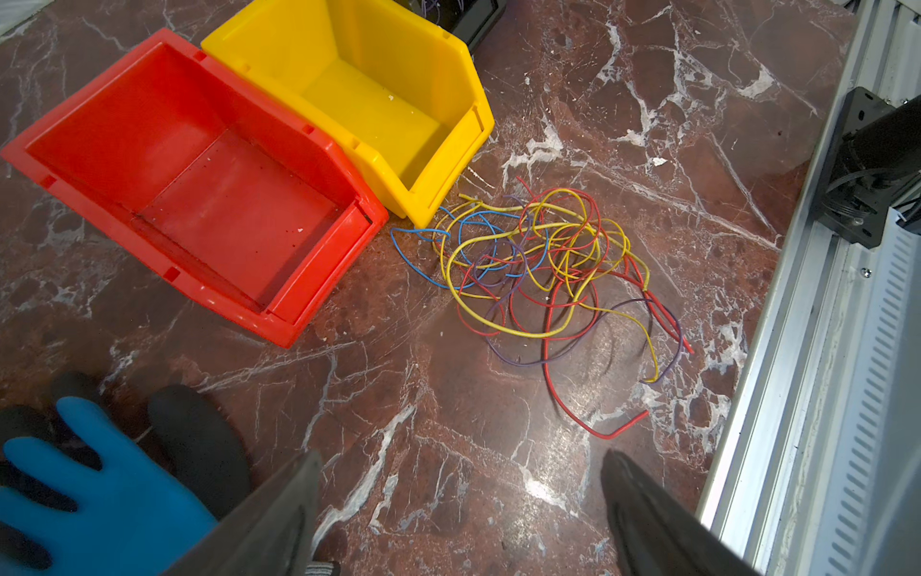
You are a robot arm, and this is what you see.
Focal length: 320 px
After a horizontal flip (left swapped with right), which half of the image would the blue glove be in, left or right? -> Right
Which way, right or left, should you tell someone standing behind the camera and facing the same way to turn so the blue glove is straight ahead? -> Left
